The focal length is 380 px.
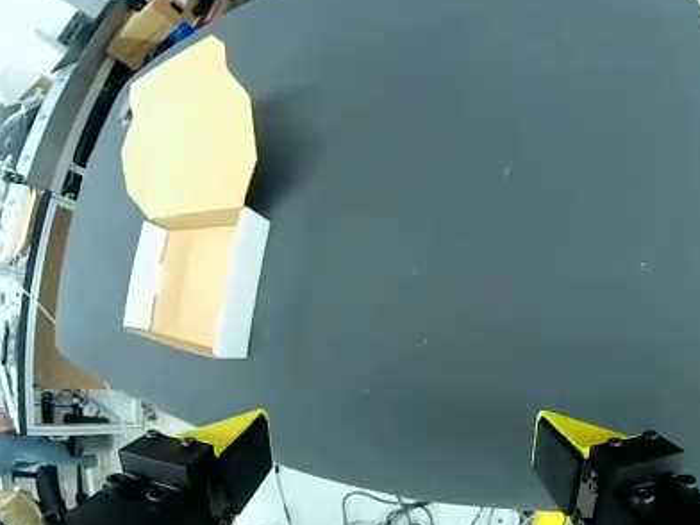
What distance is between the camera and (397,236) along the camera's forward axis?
1.033 ft

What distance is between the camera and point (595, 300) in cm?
22.7

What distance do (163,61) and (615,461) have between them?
0.96m

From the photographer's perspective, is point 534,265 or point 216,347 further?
point 216,347

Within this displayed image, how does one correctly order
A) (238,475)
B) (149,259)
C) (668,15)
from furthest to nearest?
(149,259) > (668,15) > (238,475)

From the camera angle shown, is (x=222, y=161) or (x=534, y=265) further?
(x=222, y=161)

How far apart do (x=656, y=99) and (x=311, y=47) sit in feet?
1.35

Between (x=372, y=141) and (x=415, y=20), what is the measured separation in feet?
0.58

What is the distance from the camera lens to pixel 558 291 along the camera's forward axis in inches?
9.55

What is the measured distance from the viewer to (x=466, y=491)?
23.7 cm

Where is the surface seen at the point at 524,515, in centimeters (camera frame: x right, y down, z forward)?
(41.7, 63.7, 71.1)

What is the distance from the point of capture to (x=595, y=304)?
22.7 centimetres

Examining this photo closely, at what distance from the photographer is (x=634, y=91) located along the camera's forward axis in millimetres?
238

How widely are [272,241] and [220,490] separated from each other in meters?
0.32

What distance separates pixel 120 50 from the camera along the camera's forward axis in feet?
5.54

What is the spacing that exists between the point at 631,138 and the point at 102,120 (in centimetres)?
252.1

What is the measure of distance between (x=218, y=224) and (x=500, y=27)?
1.242 ft

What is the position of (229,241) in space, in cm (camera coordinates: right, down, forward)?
(-13.7, -2.3, 41.0)

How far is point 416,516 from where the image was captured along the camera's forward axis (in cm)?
81.2

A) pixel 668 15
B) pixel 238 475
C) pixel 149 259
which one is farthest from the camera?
pixel 149 259

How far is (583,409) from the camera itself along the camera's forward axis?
213 mm

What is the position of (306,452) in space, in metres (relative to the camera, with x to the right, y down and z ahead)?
(-0.044, 0.172, 0.310)

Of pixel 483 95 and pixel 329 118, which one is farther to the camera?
pixel 329 118
